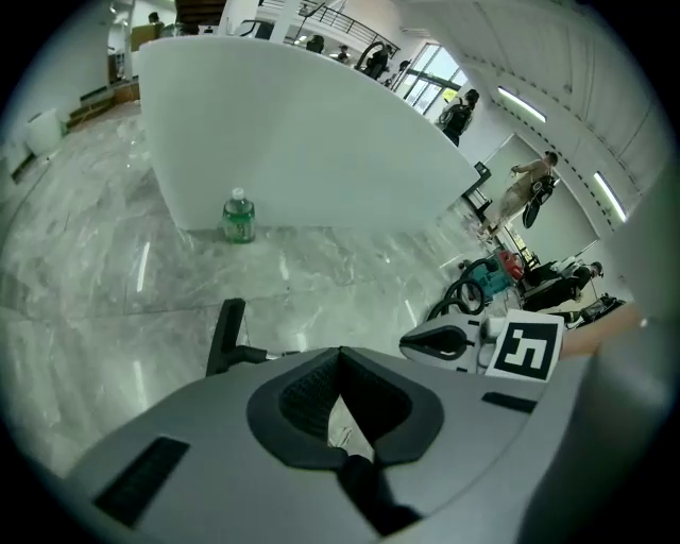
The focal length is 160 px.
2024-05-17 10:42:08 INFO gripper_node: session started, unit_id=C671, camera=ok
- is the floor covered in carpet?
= No, it's shiny and marbled.
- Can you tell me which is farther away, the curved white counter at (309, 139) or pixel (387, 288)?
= pixel (387, 288)
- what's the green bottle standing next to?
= The white curved counter.
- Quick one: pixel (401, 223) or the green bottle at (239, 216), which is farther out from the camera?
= pixel (401, 223)
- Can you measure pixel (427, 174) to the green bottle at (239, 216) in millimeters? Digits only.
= 783
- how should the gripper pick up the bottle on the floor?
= Close the jaws gently around its body and keep it upright while lifting.
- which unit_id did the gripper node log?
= C671
